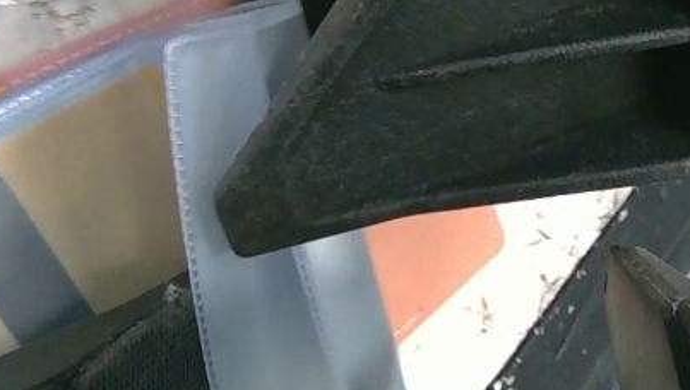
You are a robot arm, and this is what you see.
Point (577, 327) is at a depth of 0.277 m.
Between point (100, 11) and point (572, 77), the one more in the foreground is point (572, 77).
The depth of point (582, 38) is 0.106 m.
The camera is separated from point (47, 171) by 0.146 m.
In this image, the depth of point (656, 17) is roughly 0.105 m.
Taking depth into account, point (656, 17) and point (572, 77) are 0.018 m apart.
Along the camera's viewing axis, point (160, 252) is 0.160 m out.
